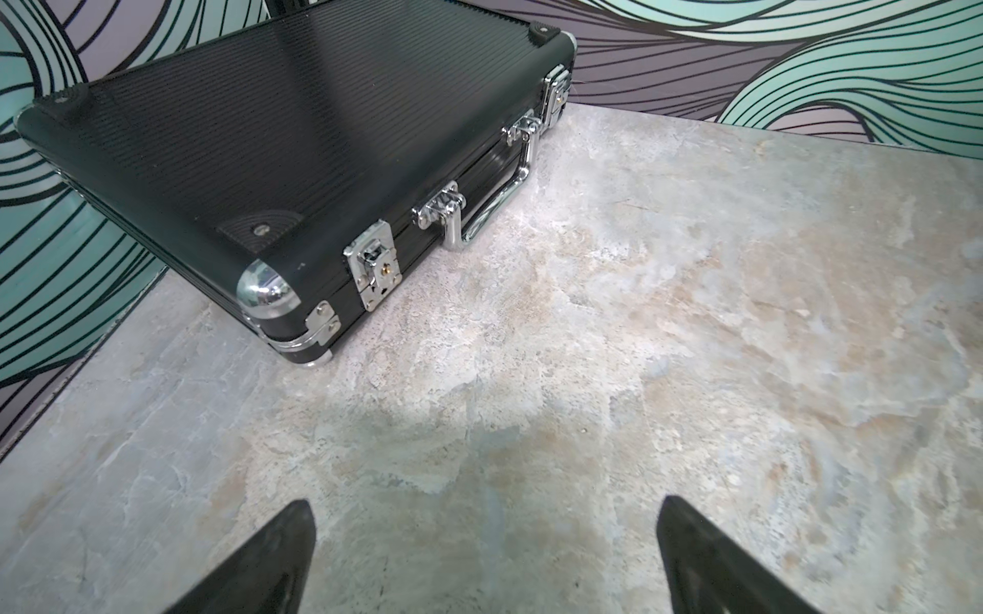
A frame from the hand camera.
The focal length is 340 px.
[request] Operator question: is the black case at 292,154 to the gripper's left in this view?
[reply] Yes.
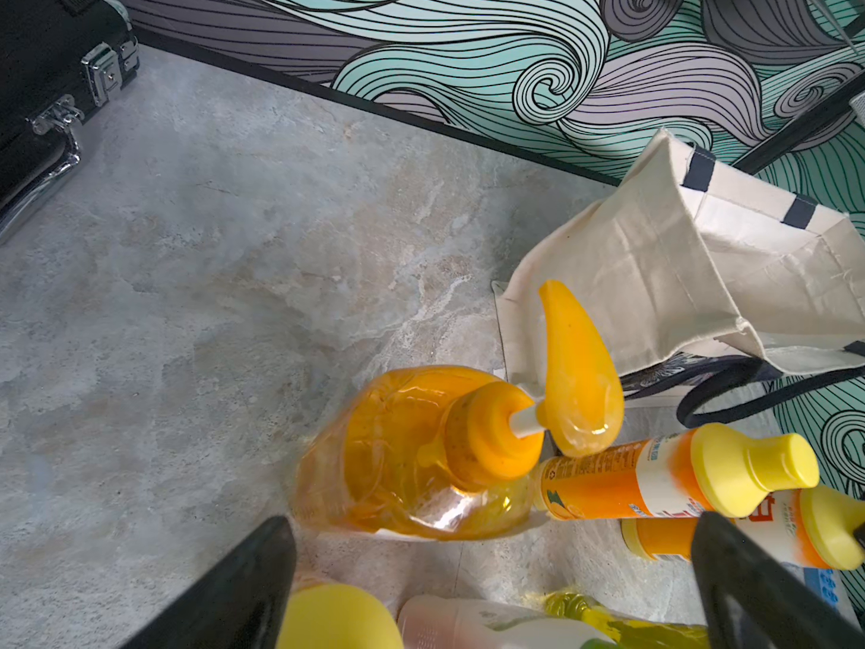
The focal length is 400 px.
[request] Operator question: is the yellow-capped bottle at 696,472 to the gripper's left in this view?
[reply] No.
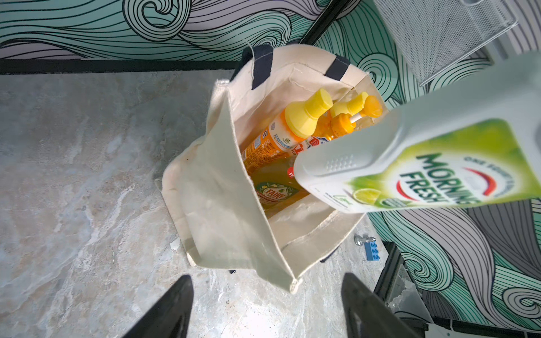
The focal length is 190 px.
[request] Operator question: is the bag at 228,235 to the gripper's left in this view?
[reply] Yes.
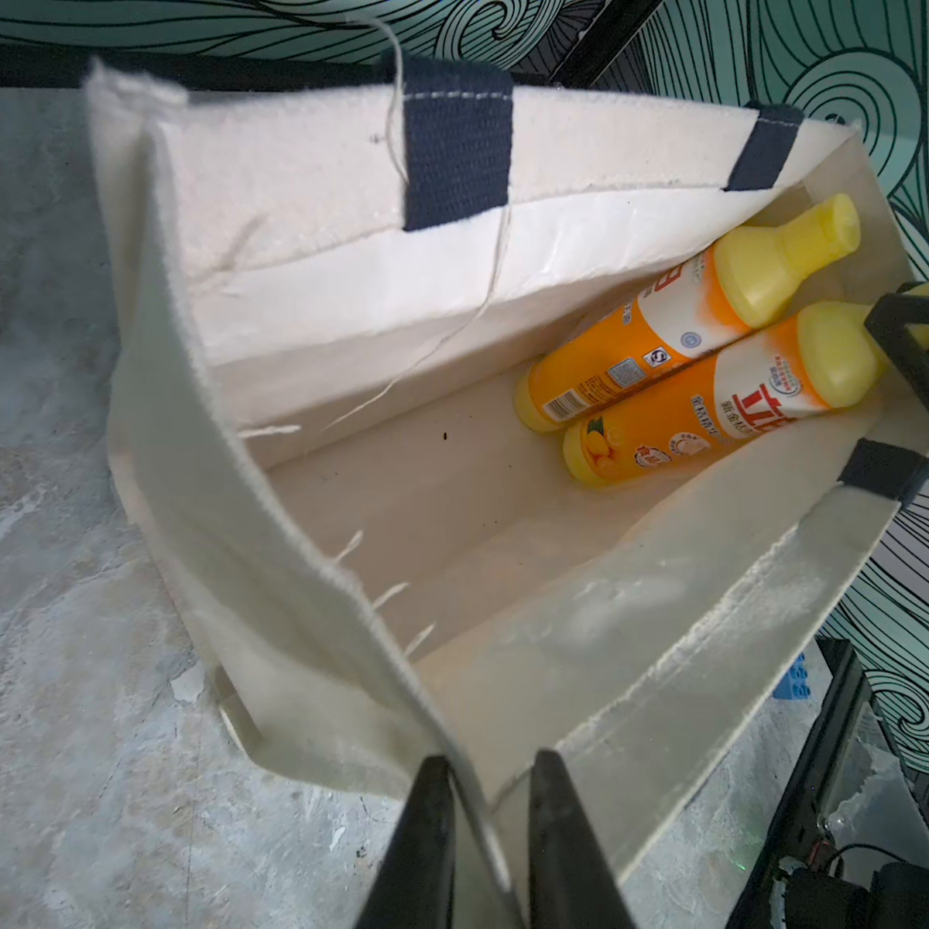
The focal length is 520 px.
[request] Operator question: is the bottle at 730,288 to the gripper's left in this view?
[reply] No.
